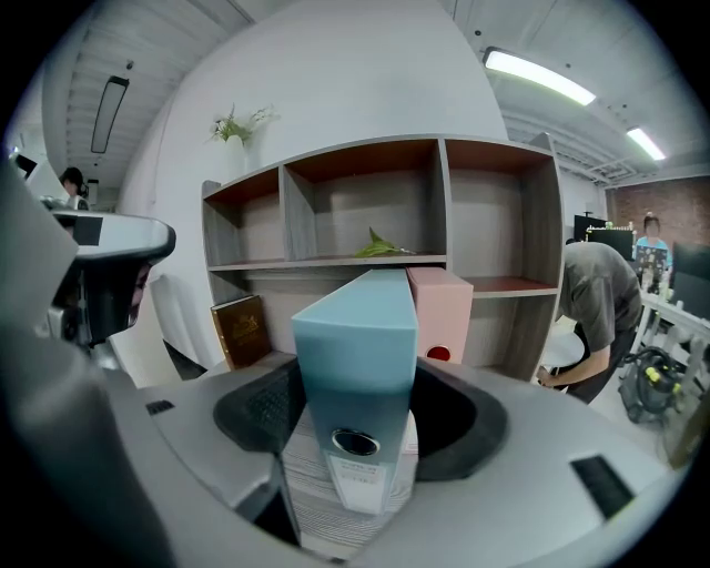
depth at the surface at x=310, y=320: 68mm
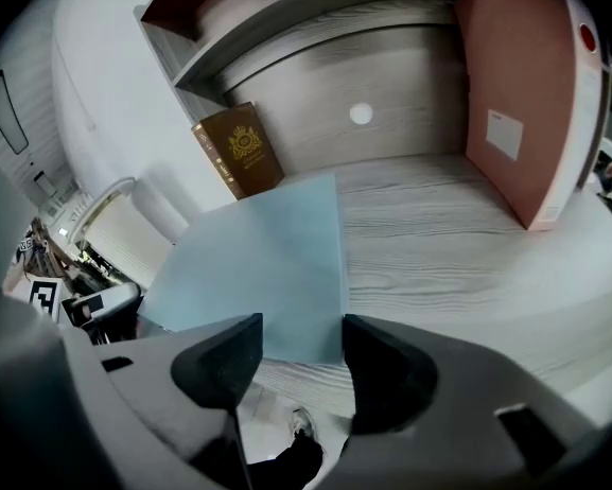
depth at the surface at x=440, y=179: 222mm
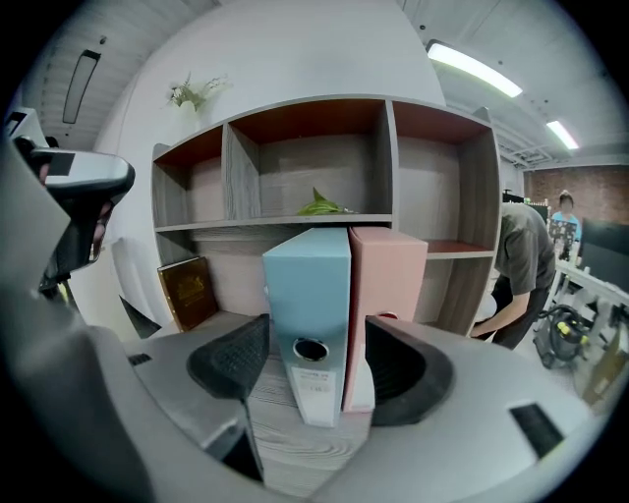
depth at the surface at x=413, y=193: 320mm
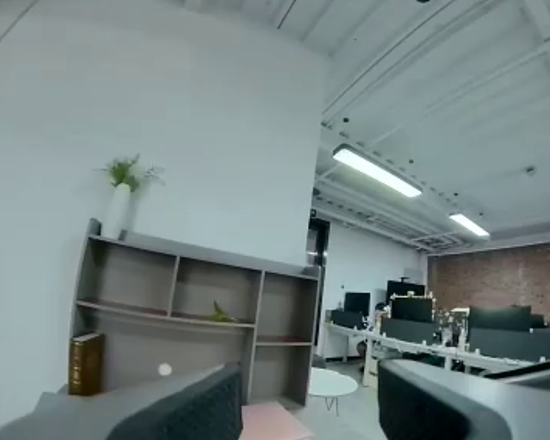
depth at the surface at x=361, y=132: 2268mm
